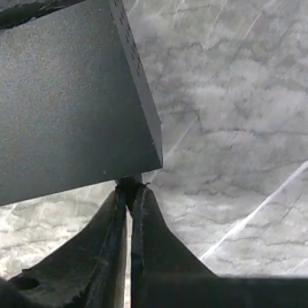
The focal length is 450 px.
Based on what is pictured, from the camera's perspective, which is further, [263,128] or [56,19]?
[263,128]

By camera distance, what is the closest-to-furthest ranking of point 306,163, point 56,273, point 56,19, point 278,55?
point 56,273
point 56,19
point 278,55
point 306,163

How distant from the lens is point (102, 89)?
0.12 meters

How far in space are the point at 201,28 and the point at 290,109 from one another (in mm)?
40

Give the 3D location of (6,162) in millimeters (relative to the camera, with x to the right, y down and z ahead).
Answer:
(-42, 2, 127)

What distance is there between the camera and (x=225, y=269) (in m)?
0.19

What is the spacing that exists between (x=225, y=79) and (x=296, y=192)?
0.05 metres

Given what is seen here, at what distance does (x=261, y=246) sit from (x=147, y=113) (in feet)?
0.28

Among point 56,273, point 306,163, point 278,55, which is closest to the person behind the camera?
point 56,273

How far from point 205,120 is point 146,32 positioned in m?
0.04

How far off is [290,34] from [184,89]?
3.5 centimetres

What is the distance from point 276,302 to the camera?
3.3 cm

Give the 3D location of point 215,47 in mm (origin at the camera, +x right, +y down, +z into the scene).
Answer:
(18, -32, 135)

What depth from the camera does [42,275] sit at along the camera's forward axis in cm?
7.8

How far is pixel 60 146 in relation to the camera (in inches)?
4.88

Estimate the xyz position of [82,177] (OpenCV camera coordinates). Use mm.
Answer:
(-21, 7, 130)

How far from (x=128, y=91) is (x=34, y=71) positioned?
0.02 metres

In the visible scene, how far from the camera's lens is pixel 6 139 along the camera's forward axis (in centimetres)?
12.4

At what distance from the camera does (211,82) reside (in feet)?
0.46

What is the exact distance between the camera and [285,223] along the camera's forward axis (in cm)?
17.3

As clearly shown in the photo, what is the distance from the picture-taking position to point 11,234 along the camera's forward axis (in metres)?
0.17

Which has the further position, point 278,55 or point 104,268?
point 278,55

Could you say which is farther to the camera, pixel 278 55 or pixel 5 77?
pixel 278 55
